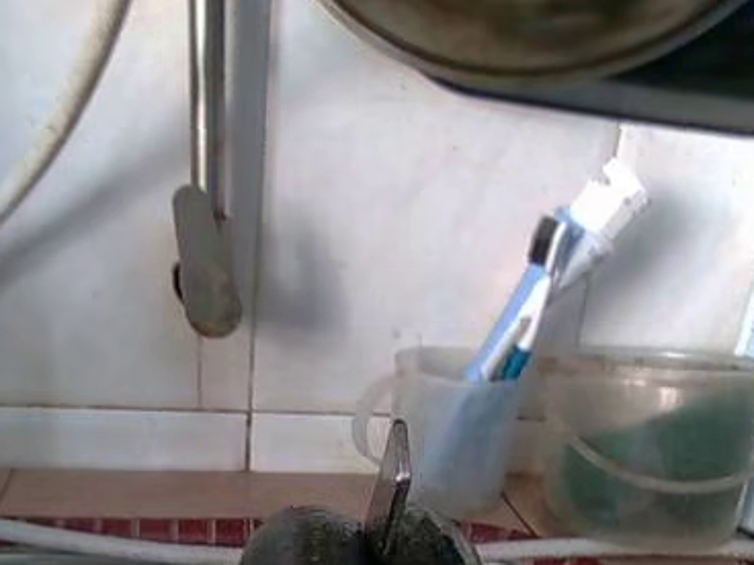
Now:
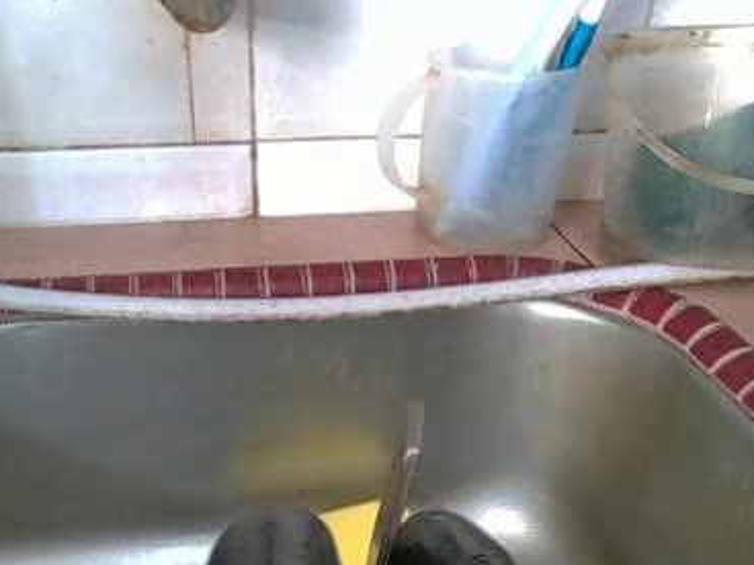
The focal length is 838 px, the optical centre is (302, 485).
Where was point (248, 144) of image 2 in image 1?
[245, 413]
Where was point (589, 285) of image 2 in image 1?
[529, 553]
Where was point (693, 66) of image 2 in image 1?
[607, 388]
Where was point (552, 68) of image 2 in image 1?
[496, 379]
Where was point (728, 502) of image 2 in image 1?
out of view
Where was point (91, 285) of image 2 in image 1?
[98, 526]
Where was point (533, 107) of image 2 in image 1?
[481, 407]
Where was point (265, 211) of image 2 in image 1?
[254, 468]
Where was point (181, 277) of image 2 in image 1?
[177, 524]
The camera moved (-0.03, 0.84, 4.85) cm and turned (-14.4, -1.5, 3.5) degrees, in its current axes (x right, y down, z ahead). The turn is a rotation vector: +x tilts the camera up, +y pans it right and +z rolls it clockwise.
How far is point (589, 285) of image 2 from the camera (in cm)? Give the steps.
In image 1: (529, 553)
Lens distortion: small
With the camera's turn undone = (529, 553) rotated by (14.4, 1.5, -3.5) degrees = (553, 326)
Parallax in y = 326 - 285 = 41 px
Pixels from centre = 326 - 485 = -159 px
Depth = (focal length * move down - pixels from centre * move ahead) / parallax = (838 * 0.84 - (-159) * 4.85) / 41 = (703.92 - (-771.15)) / 41 = 1475.07 / 41 = 36.0 cm
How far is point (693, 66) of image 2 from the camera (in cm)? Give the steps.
In image 1: (607, 388)
Lens distortion: small
With the camera's turn undone = (607, 388) rotated by (14.4, 1.5, -3.5) degrees = (640, 140)
Parallax in y = 140 - 66 = 74 px
Pixels from centre = 140 - 485 = -345 px
Depth = (focal length * move down - pixels from centre * move ahead) / parallax = (838 * 0.84 - (-345) * 4.85) / 74 = (703.92 - (-1673.25)) / 74 = 2377.17 / 74 = 32.1 cm
